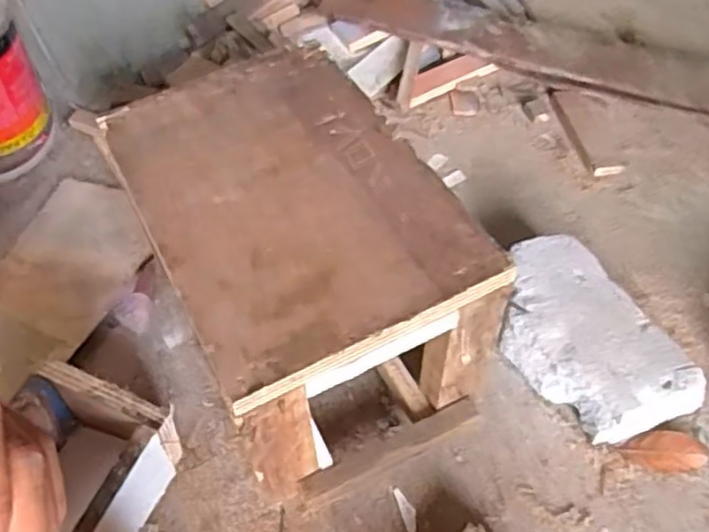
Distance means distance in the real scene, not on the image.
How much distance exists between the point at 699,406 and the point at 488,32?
0.545m

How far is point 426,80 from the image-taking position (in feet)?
3.172

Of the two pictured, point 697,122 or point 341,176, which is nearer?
point 341,176

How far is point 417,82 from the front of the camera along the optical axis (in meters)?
0.958

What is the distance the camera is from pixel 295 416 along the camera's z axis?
0.496 metres

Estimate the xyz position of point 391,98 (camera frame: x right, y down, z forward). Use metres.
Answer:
(0.049, -0.226, 0.937)

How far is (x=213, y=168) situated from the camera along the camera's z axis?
1.843 ft

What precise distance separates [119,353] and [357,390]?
25.4cm

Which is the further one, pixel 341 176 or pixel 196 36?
pixel 196 36

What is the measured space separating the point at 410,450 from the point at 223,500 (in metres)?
0.177

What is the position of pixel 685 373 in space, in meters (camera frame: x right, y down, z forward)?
(0.302, 0.098, 0.654)

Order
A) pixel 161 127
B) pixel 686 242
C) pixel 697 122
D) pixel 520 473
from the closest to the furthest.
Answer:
pixel 161 127, pixel 520 473, pixel 686 242, pixel 697 122

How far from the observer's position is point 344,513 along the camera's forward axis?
2.032 ft

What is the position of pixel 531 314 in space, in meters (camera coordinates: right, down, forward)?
(0.171, 0.048, 0.685)

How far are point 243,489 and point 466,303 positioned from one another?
0.284m

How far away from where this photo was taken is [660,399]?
0.646 meters

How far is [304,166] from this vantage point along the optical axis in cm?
56.3

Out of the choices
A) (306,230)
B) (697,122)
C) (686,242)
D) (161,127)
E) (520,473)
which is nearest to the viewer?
(306,230)

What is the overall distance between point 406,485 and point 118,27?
70.8cm

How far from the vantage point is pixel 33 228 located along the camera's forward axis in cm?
79.6

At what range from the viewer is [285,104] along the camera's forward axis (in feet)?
1.961

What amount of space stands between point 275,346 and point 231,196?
0.463 feet

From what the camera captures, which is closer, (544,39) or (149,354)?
(149,354)
